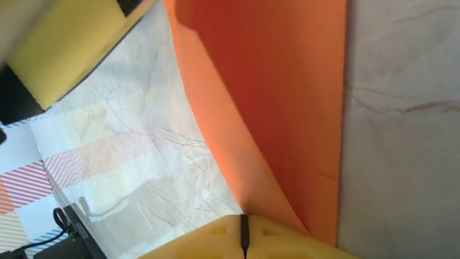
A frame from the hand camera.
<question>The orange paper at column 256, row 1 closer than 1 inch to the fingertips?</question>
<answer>no</answer>
